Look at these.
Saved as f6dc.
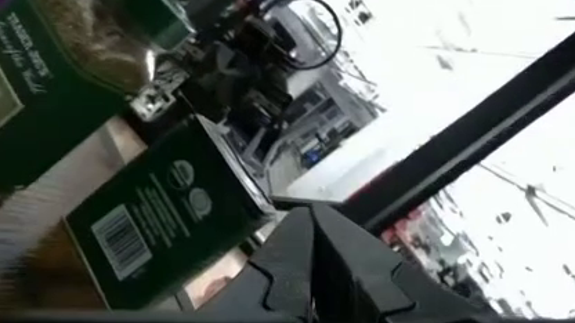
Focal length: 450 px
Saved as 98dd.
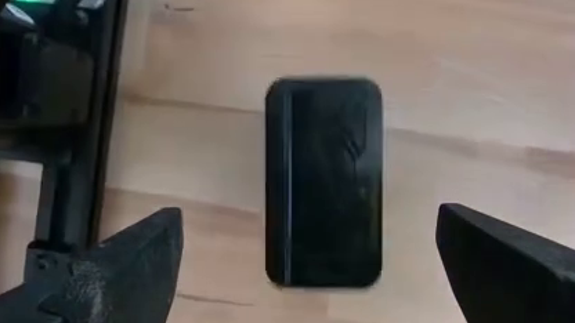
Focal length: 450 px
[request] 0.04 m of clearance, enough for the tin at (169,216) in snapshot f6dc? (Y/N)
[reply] N.
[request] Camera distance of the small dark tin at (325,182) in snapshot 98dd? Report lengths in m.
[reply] Around 0.120 m.
